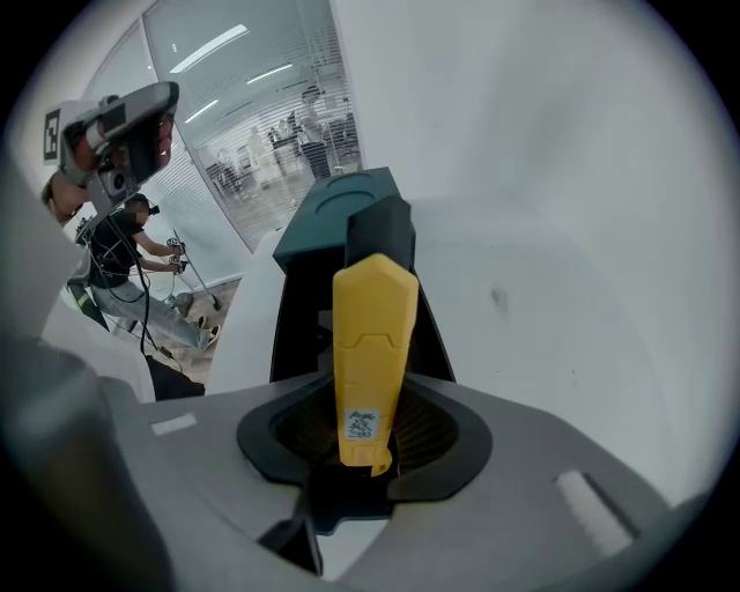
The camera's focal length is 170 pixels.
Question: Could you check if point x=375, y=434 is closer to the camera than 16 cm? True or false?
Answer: true

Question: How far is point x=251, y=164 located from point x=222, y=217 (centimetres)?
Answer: 52.1 cm

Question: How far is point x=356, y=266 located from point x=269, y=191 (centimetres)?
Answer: 158.0 cm

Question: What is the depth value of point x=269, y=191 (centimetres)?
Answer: 117.3 cm

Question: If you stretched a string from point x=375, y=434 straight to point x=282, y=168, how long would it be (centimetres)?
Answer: 156.7 cm

